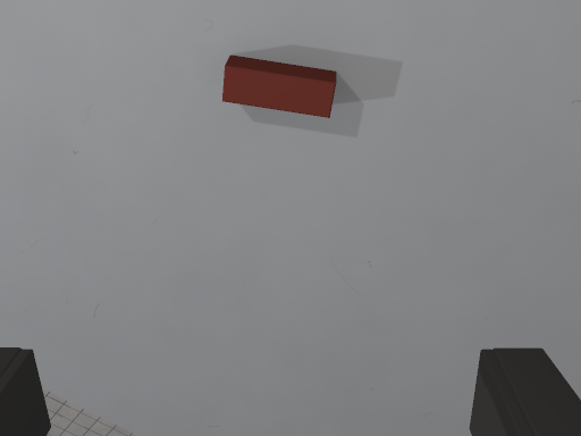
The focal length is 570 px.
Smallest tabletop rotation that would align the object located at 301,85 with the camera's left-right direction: 8°
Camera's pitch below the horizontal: 57°
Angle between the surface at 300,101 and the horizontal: 0°
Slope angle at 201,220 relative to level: 0°
